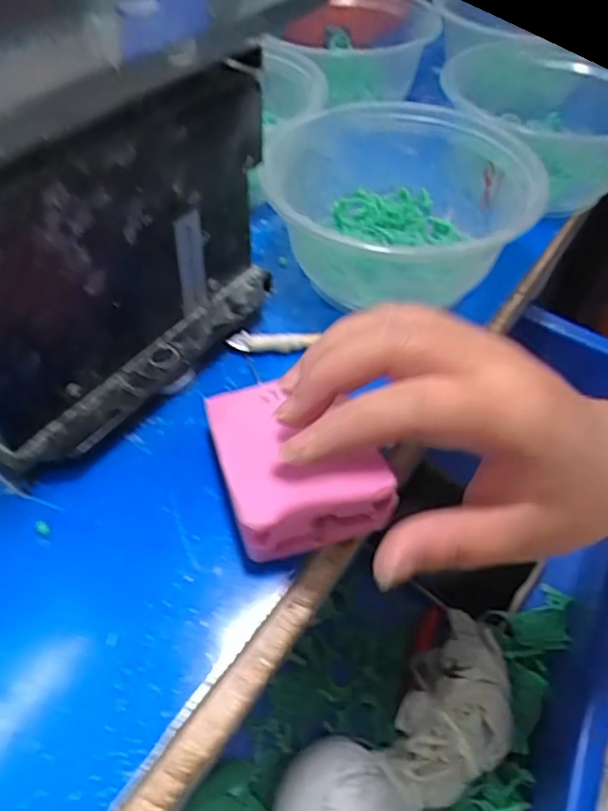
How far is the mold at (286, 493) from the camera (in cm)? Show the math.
Edges: (269, 381), (317, 549)
True size ~ 6.9 cm
Size in the image = sqrt((317 - 269)**2 + (549 - 381)**2) = 175 px
Focal length ~ 630 px
Depth = focal length * true size / size in the image = 630 * 6.9 / 175 = 24.8 cm
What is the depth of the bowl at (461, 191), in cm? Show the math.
Edges: (263, 190), (547, 190)
True size ~ 14.5 cm
Size in the image = 547 - 263 = 284 px
Depth = focal length * true size / size in the image = 630 * 14.5 / 284 = 32.2 cm
